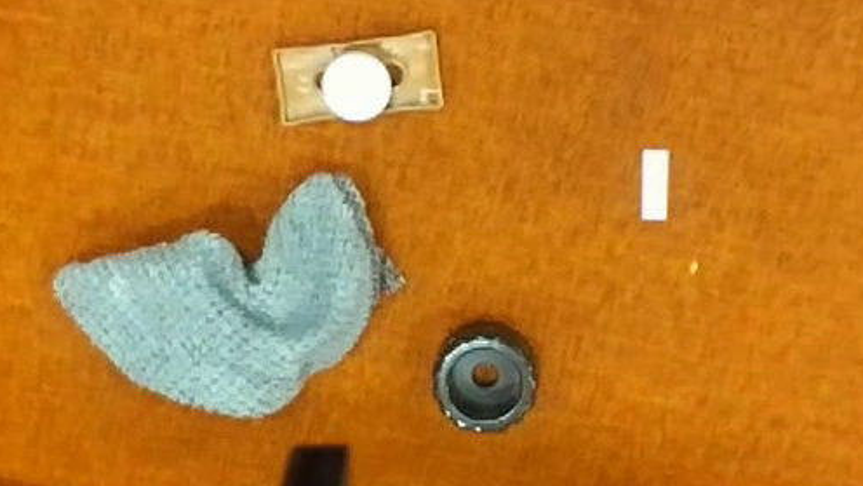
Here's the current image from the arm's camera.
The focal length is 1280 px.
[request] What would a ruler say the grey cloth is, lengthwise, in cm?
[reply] 16.4 cm.
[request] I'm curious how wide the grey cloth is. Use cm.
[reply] 10.6 cm.
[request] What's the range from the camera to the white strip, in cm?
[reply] 71.8 cm.
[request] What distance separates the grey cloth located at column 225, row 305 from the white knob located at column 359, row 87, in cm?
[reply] 14.1 cm.
